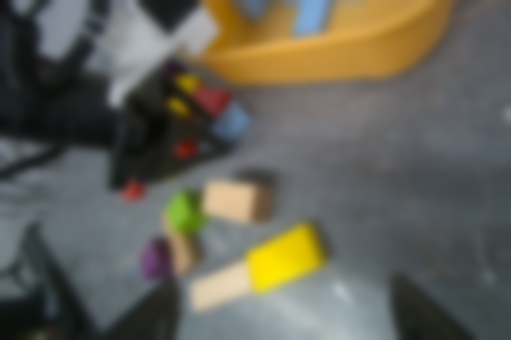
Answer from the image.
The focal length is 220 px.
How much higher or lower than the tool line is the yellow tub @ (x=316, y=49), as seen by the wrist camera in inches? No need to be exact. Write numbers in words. Up three inches.
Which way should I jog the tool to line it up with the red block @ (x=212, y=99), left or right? Left.
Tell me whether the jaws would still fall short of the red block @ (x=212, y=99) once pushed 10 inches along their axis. No.
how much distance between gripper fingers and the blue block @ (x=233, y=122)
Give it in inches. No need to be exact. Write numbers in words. Seven inches.
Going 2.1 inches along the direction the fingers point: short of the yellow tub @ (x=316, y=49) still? Yes.
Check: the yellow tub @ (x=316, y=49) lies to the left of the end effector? No.
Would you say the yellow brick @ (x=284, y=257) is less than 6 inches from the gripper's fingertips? Yes.
